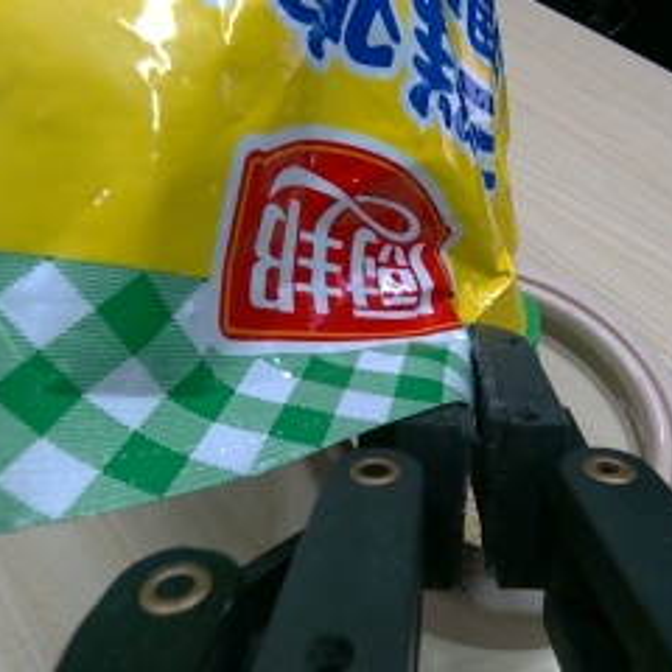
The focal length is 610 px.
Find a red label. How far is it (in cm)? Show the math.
Position in the image: (334, 273)
Edges: (228, 240), (443, 240)
Span in pixels = 443 - 228 = 215 px
Real span ≈ 3.2 cm
Distance from the camera = focal length · real span / span in pixels = 610 · 3.2 / 215 = 9.1 cm
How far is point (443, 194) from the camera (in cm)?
9.1
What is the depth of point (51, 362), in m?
0.07
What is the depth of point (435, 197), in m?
0.09
